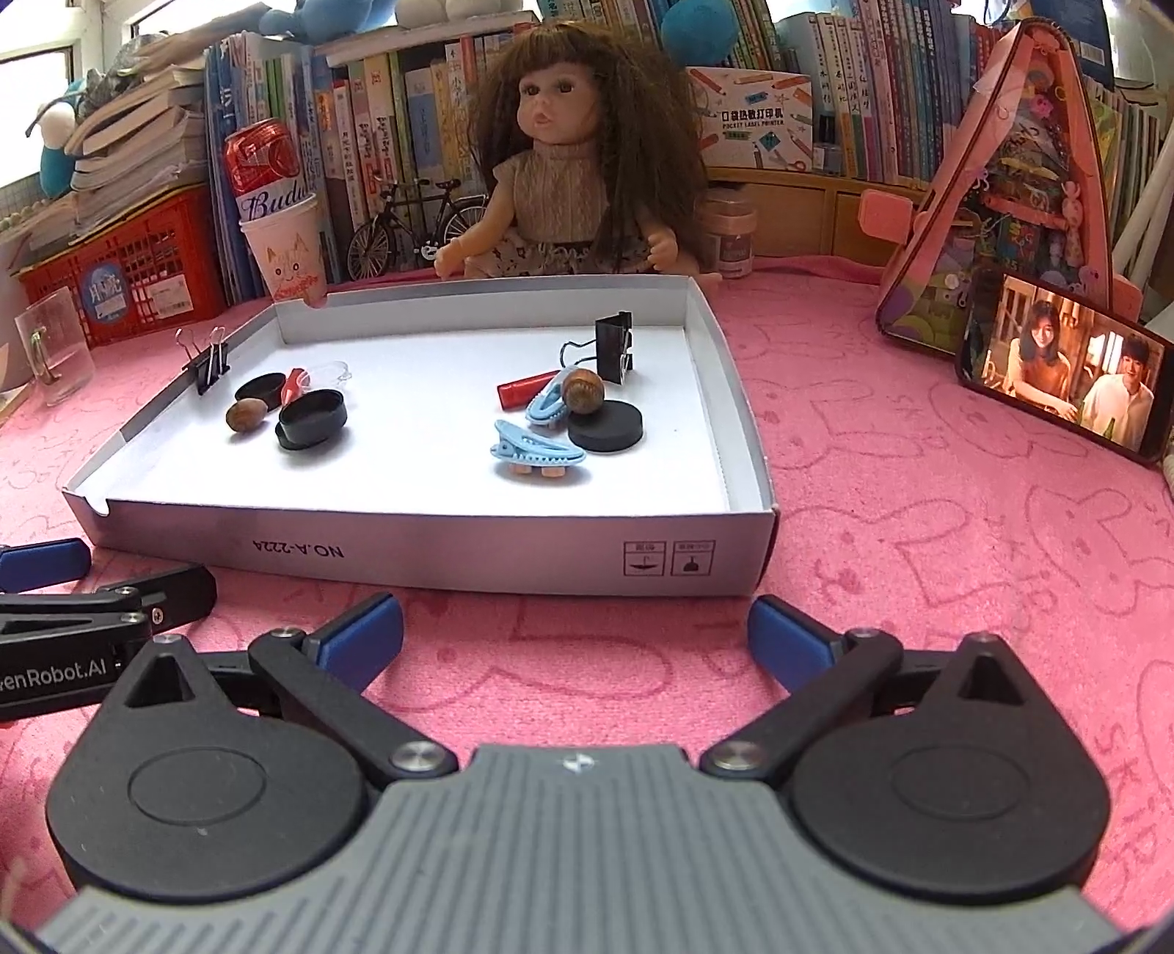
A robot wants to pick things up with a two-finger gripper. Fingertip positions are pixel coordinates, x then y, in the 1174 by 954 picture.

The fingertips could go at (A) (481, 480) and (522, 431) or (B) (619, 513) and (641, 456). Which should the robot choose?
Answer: A

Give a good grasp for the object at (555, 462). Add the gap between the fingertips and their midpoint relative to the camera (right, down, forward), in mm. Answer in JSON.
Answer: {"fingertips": [[518, 488], [554, 437]], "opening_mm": 37, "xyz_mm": [-18, -3, 222]}

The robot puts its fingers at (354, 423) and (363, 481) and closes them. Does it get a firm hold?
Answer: No

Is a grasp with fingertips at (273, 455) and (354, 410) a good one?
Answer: Yes

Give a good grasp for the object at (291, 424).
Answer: [[262, 455], [370, 413]]

